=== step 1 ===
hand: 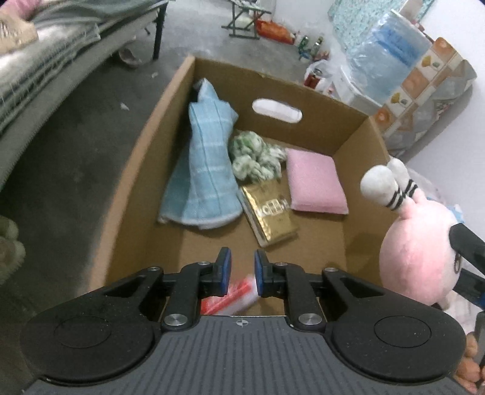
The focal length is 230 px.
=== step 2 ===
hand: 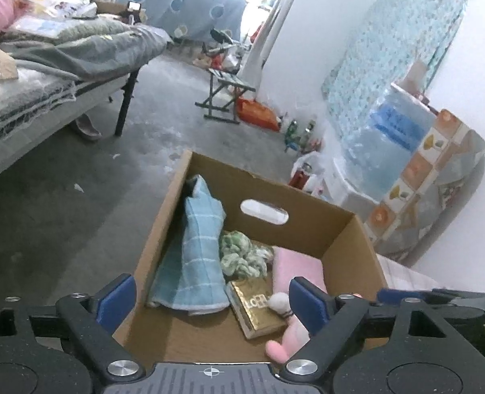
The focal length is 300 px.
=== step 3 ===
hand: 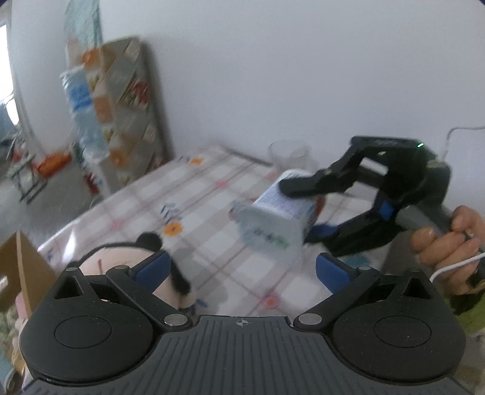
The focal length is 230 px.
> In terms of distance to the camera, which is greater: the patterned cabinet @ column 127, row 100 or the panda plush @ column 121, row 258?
I think the patterned cabinet.
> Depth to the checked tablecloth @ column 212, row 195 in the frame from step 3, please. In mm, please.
About 431mm from the camera.
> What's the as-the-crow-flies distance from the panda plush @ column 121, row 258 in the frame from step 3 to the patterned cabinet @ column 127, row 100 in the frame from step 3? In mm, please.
approx 556mm
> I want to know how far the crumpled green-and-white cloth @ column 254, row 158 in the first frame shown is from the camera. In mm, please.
The depth is 294mm.
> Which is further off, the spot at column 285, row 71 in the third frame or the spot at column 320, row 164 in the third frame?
the spot at column 320, row 164 in the third frame
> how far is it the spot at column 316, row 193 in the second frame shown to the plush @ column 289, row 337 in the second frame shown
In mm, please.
Best guess: 1005mm.
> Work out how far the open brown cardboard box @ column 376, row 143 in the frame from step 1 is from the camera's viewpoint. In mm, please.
Roughly 273mm.
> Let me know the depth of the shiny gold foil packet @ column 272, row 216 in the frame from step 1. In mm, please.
About 256mm.
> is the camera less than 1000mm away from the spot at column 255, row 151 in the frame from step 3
yes
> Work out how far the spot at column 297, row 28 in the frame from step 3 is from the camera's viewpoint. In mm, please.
The spot at column 297, row 28 in the frame from step 3 sits about 302mm away.
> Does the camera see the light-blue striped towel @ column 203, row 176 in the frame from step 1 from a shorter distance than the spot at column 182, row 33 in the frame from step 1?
yes
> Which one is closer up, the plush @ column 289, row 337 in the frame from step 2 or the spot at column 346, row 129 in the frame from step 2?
Should be the plush @ column 289, row 337 in the frame from step 2.
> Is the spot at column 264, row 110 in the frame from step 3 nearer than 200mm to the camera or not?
no
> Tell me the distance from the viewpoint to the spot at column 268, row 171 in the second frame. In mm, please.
Its depth is about 1698mm.
